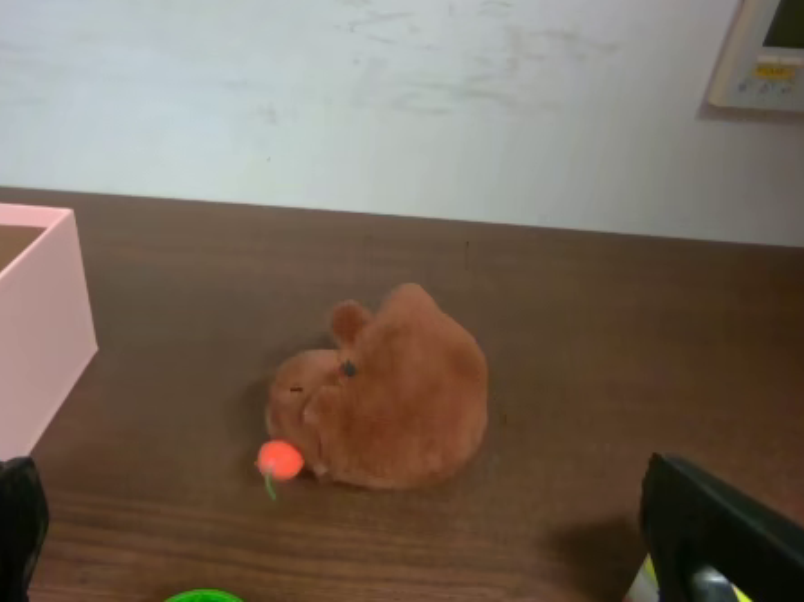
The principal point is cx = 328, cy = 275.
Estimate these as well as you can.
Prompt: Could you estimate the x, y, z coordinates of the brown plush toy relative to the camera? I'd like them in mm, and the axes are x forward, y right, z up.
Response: (278, 23, -62)

